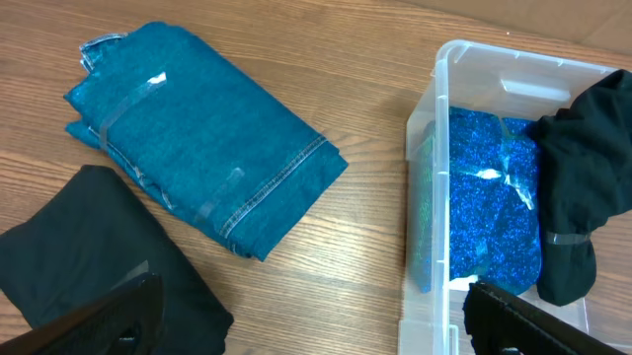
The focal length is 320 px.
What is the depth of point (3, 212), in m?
0.367
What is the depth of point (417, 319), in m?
0.323
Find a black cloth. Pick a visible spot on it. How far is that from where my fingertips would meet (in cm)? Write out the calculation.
Where the fingertips would meet: pixel (314, 291), depth ≈ 9.5 cm
Black cloth: pixel (583, 137), depth ≈ 35.0 cm
Ahead = object depth − fingertip depth = 35.0 − 9.5 = 25.5 cm
Right of the fingertips ≈ 29.4 cm
Down from the fingertips ≈ -7.9 cm
Straight-line distance = √(ahead² + right² + down²) = √(25.5² + 29.4² + (-7.9)²) = 39.7 cm
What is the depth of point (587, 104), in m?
0.357
